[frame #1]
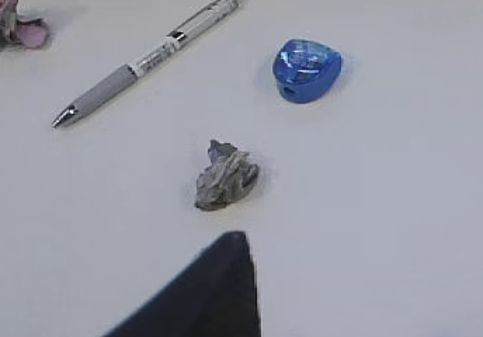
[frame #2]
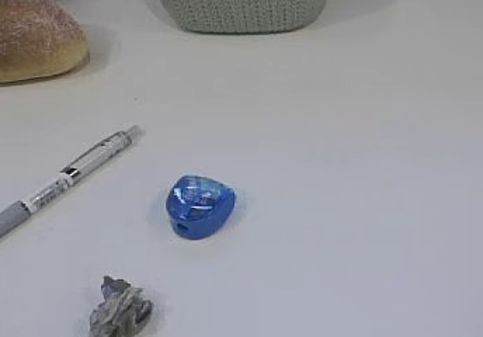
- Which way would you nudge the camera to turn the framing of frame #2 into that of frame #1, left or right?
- left
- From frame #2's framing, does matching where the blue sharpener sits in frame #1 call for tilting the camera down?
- yes
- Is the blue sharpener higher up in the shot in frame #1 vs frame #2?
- yes
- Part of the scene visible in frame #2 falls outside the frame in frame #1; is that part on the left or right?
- right
